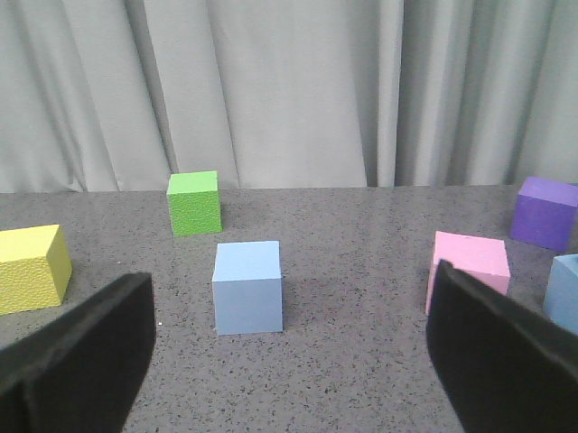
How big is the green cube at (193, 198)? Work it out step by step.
Physical size ≈ 8.0 cm
Opposite edges: (191, 173), (196, 233)
Size in the image = √((196 - 191)² + (233 - 173)²) = 60 px
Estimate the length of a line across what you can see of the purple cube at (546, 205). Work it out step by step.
Physical size ≈ 8.0 cm
Opposite edges: (536, 244), (553, 180)
Size in the image = √((553 - 536)² + (244 - 180)²) = 66 px
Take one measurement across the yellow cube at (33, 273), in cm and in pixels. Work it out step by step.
Physical size ≈ 8.2 cm
Opposite edges: (28, 228), (38, 308)
Size in the image = √((38 - 28)² + (308 - 228)²) = 81 px
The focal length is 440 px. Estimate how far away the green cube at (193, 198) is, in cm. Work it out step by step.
Depth = focal length · physical size / size in the image = 440 · 8.0 / 60 = 58.7 cm
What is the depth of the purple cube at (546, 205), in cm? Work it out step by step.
Depth = focal length · physical size / size in the image = 440 · 8.0 / 66 = 53.3 cm
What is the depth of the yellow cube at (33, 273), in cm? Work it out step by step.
Depth = focal length · physical size / size in the image = 440 · 8.2 / 81 = 44.5 cm
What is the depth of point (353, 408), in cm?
33.5
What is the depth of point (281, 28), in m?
0.592
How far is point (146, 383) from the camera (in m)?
0.360
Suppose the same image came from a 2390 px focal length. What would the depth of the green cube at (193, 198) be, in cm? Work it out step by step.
Depth = focal length · physical size / size in the image = 2390 · 8.0 / 60 = 318.7 cm
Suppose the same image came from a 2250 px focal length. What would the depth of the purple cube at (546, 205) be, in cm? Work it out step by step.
Depth = focal length · physical size / size in the image = 2250 · 8.0 / 66 = 272.7 cm
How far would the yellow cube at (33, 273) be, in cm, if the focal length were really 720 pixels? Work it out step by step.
Depth = focal length · physical size / size in the image = 720 · 8.2 / 81 = 72.9 cm
